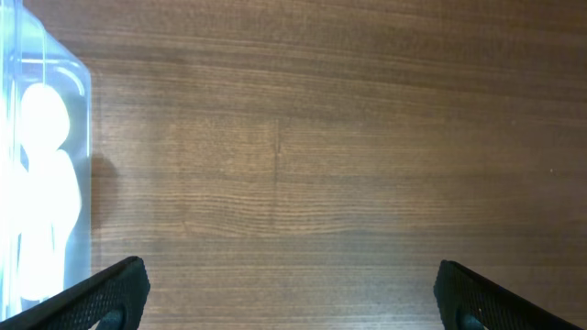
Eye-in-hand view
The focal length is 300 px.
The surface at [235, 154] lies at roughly 0.256 m from the camera.
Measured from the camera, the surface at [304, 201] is 0.263 m away.
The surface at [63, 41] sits 0.240 m from the camera.
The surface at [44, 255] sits 0.224 m from the camera.
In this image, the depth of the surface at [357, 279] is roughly 0.265 m.
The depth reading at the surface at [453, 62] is 0.298 m.
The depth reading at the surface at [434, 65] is 0.294 m.
